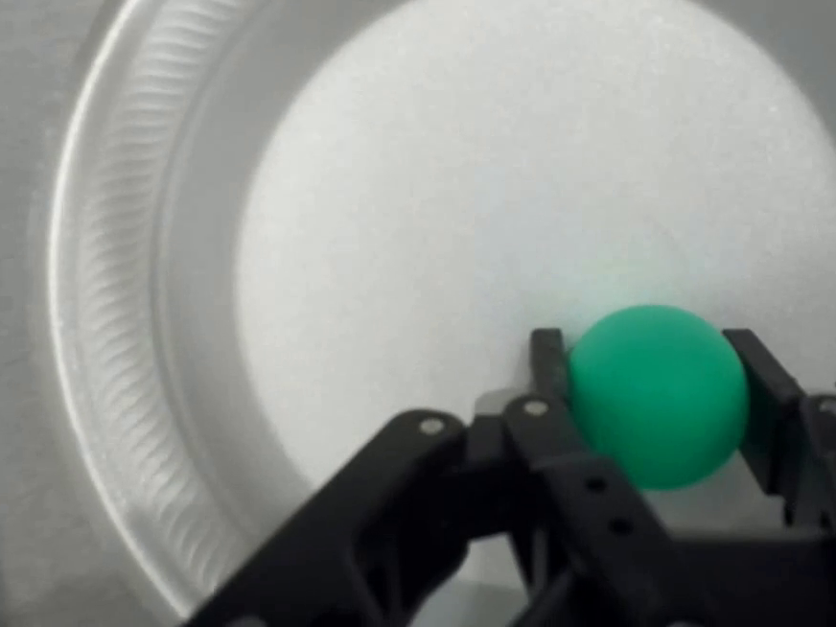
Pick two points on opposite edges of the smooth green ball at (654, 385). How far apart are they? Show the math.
Physical size ≈ 3.8 cm
Edges: (615, 312), (705, 478)
Size in the image = √((705 - 615)² + (478 - 312)²) = 189 px
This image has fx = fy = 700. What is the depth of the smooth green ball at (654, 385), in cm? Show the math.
Distance from the camera = focal length × physical size / size in the image = 700 × 3.8 / 189 = 14.1 cm
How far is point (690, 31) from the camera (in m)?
0.169
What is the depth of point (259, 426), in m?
0.175
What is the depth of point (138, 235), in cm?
16.3
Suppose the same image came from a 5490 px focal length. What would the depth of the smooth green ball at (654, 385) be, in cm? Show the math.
Distance from the camera = focal length × physical size / size in the image = 5490 × 3.8 / 189 = 110.4 cm
